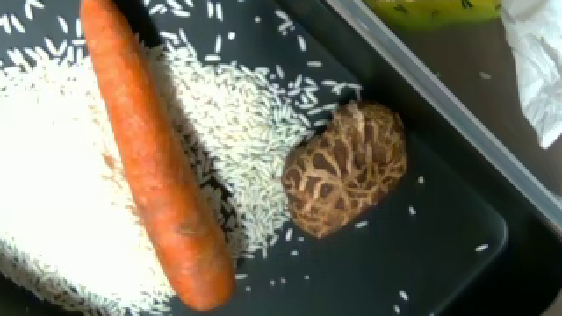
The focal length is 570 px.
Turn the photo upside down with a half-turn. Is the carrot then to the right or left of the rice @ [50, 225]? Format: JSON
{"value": "left"}
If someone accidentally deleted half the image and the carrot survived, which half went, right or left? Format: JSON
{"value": "right"}
